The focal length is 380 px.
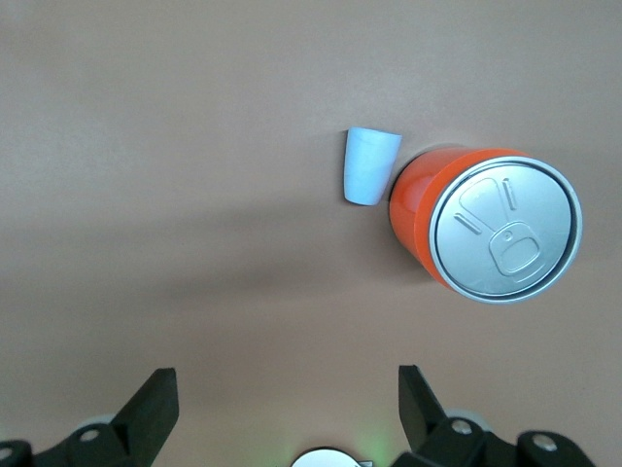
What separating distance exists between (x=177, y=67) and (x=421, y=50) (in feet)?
1.195

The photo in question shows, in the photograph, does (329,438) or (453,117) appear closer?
(453,117)

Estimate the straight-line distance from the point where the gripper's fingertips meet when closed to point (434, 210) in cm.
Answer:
30.2

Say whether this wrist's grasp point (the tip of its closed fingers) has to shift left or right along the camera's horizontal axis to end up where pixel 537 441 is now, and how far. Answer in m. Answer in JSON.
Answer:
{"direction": "right", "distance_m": 0.069}

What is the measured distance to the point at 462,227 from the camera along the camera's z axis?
41.7 centimetres

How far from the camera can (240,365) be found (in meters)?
0.680

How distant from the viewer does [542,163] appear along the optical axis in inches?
15.72

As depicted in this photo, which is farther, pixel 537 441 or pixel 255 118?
pixel 255 118

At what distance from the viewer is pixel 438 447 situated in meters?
0.097

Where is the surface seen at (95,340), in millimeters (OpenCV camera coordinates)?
(-393, 189, 673)

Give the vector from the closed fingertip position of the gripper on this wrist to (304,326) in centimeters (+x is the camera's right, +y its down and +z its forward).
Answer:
(-0.5, 10.0, 49.5)

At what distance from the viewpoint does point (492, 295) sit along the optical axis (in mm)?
433

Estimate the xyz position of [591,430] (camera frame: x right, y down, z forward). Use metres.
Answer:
(0.515, 0.362, 0.691)

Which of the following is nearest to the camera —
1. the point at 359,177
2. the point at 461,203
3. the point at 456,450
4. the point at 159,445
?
the point at 456,450

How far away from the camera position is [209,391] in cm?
69.5

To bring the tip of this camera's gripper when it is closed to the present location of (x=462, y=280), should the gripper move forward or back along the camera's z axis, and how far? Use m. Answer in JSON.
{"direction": "forward", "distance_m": 0.266}

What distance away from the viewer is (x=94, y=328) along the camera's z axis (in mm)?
667

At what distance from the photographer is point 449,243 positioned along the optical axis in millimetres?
421

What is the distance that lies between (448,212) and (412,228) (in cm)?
6.5

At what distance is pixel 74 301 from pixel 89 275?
59 mm

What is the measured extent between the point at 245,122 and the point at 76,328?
0.477 metres

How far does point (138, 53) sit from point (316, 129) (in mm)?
289

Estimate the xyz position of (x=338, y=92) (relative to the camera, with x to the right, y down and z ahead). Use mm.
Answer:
(38, -215, 569)

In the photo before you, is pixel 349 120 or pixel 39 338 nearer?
pixel 349 120

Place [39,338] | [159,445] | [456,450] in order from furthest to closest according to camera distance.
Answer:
[39,338]
[159,445]
[456,450]

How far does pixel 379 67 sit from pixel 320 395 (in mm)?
568

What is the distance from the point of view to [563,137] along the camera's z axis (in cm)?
57.3
